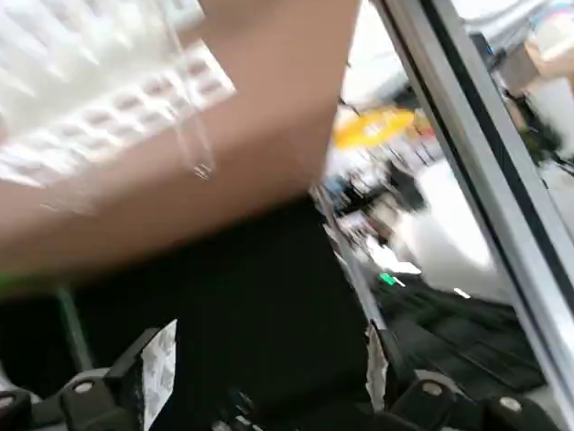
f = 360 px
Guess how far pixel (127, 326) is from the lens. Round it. approx. 1.5 m
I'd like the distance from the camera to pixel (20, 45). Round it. approx. 0.3 m
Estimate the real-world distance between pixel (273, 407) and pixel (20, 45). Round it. approx. 1.4 m
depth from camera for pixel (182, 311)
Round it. approx. 1.5 m
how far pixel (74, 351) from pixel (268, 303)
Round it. approx. 0.8 m
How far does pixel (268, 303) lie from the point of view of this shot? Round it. approx. 1.4 m
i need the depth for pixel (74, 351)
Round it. approx. 1.4 m
